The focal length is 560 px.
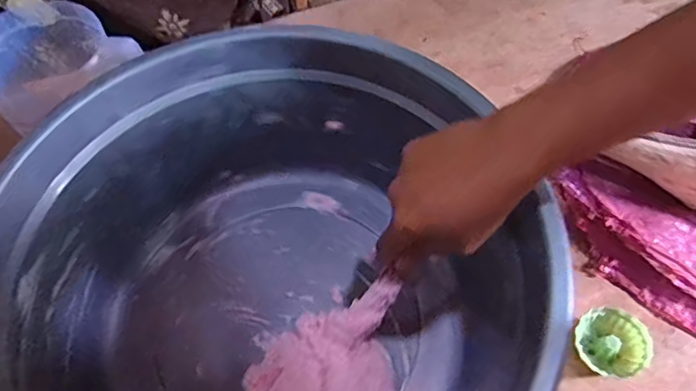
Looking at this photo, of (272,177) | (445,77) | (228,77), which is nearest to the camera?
(445,77)

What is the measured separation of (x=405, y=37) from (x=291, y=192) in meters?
0.268

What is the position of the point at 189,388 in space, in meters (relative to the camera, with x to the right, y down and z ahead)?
(-0.143, 0.174, 0.502)

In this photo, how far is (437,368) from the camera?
0.507 meters

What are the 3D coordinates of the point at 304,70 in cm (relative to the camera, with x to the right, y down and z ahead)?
(-4.0, -11.3, 50.4)

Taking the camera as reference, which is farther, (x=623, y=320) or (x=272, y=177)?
(x=272, y=177)

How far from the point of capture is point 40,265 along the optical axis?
1.474 feet

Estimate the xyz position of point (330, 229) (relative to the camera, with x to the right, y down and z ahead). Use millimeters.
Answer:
(-19, 36, 582)

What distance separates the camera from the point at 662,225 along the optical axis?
0.539m

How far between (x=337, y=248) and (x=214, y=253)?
12.6cm

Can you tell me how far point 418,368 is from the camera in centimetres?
51.0

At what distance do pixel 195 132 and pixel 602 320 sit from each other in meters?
0.419

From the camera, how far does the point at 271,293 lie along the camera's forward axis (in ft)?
1.773

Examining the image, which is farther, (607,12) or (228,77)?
(607,12)

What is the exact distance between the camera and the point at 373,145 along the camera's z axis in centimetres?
55.5

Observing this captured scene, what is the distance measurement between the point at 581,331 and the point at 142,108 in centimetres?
43.8

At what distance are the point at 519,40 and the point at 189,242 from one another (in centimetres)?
46.3

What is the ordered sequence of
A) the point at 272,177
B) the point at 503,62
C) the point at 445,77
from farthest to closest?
the point at 503,62
the point at 272,177
the point at 445,77

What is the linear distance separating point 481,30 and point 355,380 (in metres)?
0.480

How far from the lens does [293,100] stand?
20.98 inches

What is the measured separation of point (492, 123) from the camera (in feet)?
1.135

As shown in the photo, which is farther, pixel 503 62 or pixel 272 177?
pixel 503 62

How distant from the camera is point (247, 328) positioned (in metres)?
0.526
